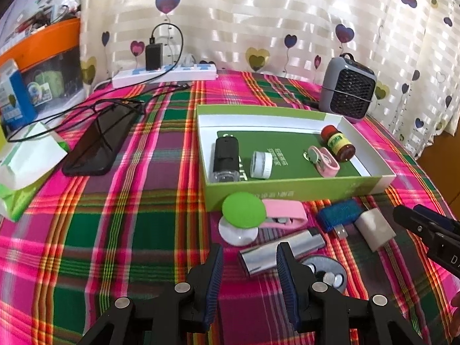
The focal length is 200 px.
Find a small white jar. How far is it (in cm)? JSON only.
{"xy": [262, 165], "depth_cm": 19.5}
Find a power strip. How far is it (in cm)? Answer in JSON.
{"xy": [198, 73], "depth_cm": 39.0}
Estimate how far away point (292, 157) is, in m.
0.249
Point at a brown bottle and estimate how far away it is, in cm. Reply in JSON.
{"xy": [338, 143], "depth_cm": 24.9}
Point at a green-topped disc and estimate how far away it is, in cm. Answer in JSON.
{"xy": [244, 211], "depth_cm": 14.9}
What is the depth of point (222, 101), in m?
0.327
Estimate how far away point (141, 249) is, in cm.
14.3
